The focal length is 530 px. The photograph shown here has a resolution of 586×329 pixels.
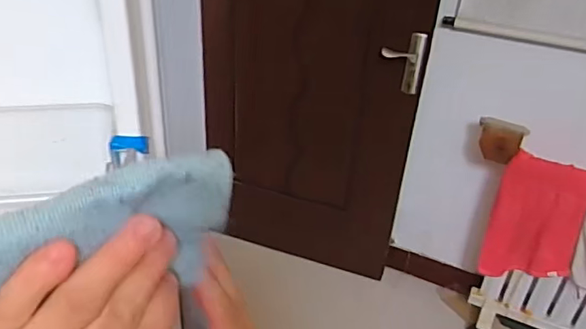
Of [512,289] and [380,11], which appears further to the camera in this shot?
[512,289]

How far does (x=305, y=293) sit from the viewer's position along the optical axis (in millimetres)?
2272

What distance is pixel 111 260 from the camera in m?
0.221

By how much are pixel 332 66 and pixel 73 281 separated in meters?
1.676

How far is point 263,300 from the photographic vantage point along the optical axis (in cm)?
238.8

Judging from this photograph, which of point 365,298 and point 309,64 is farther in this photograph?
point 365,298

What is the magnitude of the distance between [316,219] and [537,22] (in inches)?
41.82

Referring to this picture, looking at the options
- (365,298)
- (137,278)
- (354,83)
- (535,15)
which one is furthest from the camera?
(365,298)

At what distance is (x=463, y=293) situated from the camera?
7.143 feet

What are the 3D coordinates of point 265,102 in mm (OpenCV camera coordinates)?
(-108, -236, 2048)

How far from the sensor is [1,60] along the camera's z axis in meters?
0.372

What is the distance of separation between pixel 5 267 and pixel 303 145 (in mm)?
1846

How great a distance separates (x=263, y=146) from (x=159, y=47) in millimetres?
1838

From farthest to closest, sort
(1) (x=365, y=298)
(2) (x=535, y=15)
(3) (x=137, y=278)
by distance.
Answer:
(1) (x=365, y=298), (2) (x=535, y=15), (3) (x=137, y=278)

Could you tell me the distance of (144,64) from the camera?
308 millimetres

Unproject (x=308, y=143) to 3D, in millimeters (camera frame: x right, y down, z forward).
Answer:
(58, -77, 2016)

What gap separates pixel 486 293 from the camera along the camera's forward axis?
196.5 cm

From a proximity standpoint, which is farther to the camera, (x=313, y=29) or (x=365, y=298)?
(x=365, y=298)

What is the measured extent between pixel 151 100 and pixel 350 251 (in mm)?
1896

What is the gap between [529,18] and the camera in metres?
1.588

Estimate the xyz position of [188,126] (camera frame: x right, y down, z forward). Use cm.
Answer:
(-6.7, -2.4, 33.7)

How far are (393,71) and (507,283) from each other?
880 millimetres

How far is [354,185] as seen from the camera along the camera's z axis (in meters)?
1.971
